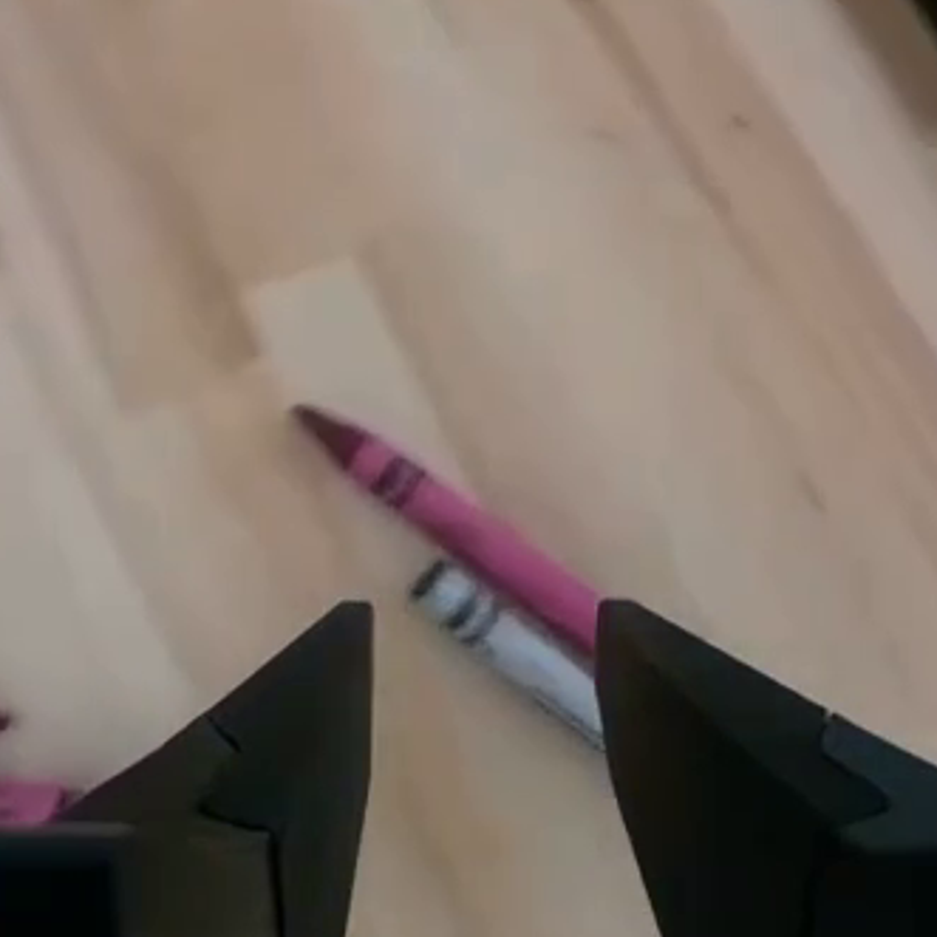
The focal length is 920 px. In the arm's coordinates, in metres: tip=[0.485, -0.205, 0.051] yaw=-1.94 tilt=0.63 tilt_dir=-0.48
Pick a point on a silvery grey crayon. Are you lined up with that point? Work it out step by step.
Silvery grey crayon: pixel (496, 641)
Where the gripper would land if lowered straight down: (453, 659)
Gap right in the picture ≈ 0.007 m
Gap up in the picture ≈ 0.003 m
Picture right, in the arm's axes = (cos(yaw), sin(yaw)) = (cos(-1.94), sin(-1.94)) = (-0.361, -0.933)
Picture up, in the arm's axes = (-sin(yaw), cos(yaw)) = (0.933, -0.361)
Move = gap right × picture right + gap up × picture up = 0.007 × (-0.361, -0.933) + 0.003 × (0.933, -0.361) = (0.000, -0.008) m
Target = tip + move = (0.485, -0.205) + (0.000, -0.008) = (0.485, -0.213) m
Distance to move = √(0.000² + (-0.008)²) = 0.008 m
Lined up (within 0.02 m)? 0.008 < 0.02, so yes
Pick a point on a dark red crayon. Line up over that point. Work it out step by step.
Dark red crayon: pixel (443, 522)
Where the gripper would land if lowered straight down: (453, 659)
Gap right in the picture ≈ -0.002 m
Gap up in the picture ≈ 0.022 m
Picture right, in the arm's axes = (cos(yaw), sin(yaw)) = (cos(-1.94), sin(-1.94)) = (-0.361, -0.933)
Picture up, in the arm's axes = (-sin(yaw), cos(yaw)) = (0.933, -0.361)
Move = gap right × picture right + gap up × picture up = -0.002 × (-0.361, -0.933) + 0.022 × (0.933, -0.361) = (0.021, -0.006) m
Target = tip + move = (0.485, -0.205) + (0.021, -0.006) = (0.506, -0.211) m
Distance to move = √(0.021² + (-0.006)²) = 0.022 m
Lined up to begin with (within 0.02 m)? 0.022 ≥ 0.02, so no
